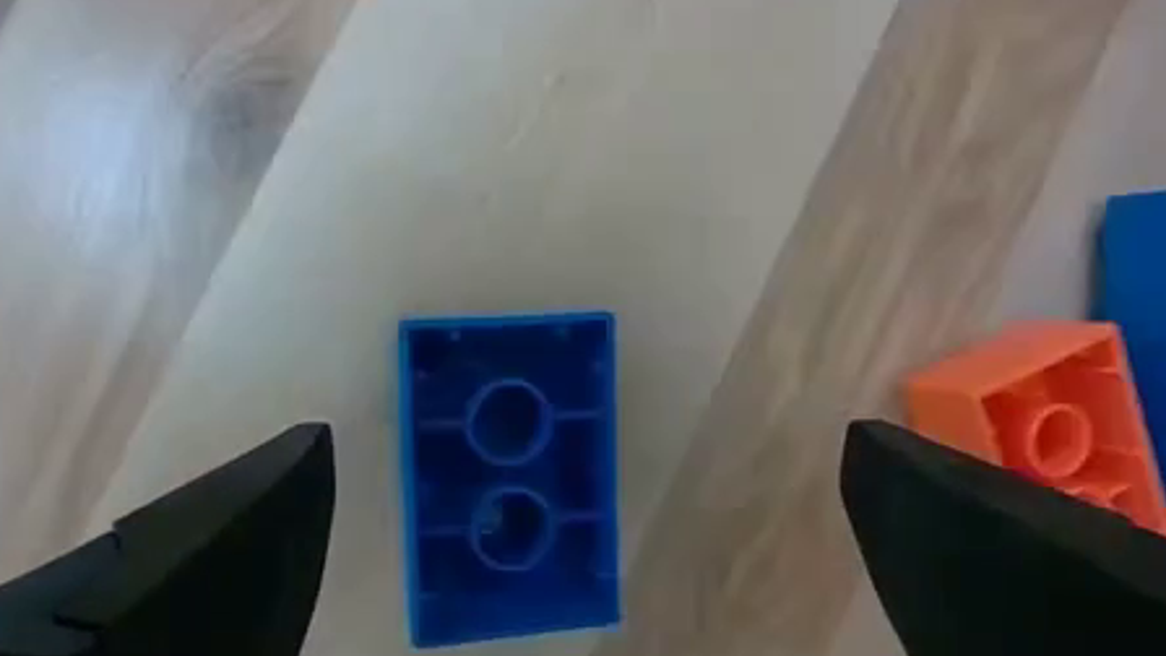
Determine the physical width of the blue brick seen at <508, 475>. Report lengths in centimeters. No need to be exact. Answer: 3 centimetres.
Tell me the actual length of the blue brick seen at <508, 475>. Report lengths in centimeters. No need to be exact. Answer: 5 centimetres.
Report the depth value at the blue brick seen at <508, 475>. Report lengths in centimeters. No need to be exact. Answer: 13 centimetres.
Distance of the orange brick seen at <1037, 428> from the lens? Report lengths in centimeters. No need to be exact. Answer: 15 centimetres.
